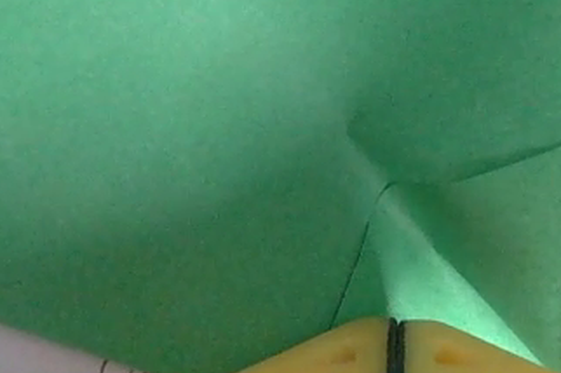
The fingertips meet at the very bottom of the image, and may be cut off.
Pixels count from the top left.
Prompt: Tell me which way, left or right, the TCP should go for the green sheet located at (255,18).
Response: left

Prompt: Give the vertical distance between the gripper's pointing direction and the green sheet in the hand-mounted camera view. Give it in inches. No need to be exact.
Response: 2 inches up

Prompt: How far away does the green sheet sit from the point where this was shot in inches? No need to be exact.
Response: 3 inches

